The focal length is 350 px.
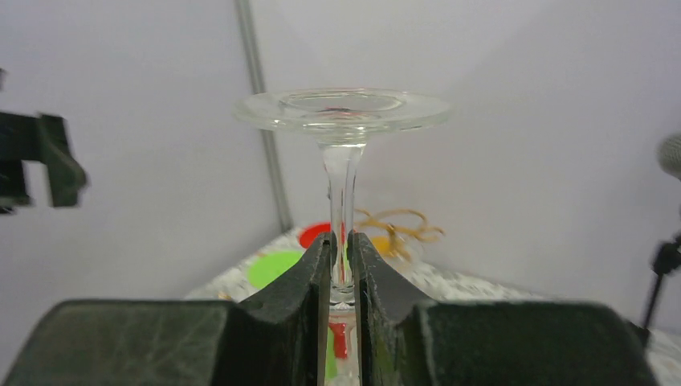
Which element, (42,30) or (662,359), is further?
(42,30)

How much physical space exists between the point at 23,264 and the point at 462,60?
3.129ft

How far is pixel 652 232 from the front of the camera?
2.000ft

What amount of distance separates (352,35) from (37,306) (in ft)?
2.914

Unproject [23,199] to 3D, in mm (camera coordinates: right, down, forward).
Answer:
(-314, 3, 336)

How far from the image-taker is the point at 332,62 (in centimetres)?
86.9

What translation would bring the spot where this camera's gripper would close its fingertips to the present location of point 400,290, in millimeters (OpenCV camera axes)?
(14, 4, -65)

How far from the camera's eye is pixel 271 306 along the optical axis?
0.072 metres

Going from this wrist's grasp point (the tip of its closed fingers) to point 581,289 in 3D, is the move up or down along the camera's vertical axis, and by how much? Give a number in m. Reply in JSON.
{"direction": "down", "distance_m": 0.177}

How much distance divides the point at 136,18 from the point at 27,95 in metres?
0.275

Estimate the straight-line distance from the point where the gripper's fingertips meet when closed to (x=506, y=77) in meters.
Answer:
0.638

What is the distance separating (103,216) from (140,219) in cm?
7.8

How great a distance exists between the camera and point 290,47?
0.928 meters

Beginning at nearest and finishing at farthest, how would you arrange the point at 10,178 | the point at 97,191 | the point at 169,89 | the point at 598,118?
the point at 10,178 < the point at 598,118 < the point at 97,191 < the point at 169,89

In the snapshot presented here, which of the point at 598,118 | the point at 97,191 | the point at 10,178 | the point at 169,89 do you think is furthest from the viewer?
the point at 169,89

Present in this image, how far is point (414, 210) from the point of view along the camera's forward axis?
895 mm

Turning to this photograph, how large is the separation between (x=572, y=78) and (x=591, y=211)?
253 mm

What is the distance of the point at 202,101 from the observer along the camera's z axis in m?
0.920

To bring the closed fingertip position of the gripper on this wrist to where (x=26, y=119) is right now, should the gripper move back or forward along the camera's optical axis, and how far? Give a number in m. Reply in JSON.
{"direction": "forward", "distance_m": 0.197}

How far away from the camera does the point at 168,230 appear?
0.897 metres

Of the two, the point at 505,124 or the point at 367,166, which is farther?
the point at 367,166

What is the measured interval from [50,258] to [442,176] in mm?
859

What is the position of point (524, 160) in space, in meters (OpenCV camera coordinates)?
(0.360, -0.073, 0.691)

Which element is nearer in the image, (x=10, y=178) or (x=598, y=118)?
(x=10, y=178)

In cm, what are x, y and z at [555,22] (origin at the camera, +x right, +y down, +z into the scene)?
(35.5, -29.2, 57.7)

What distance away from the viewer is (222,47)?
941 millimetres

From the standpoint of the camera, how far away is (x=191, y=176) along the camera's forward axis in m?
0.927
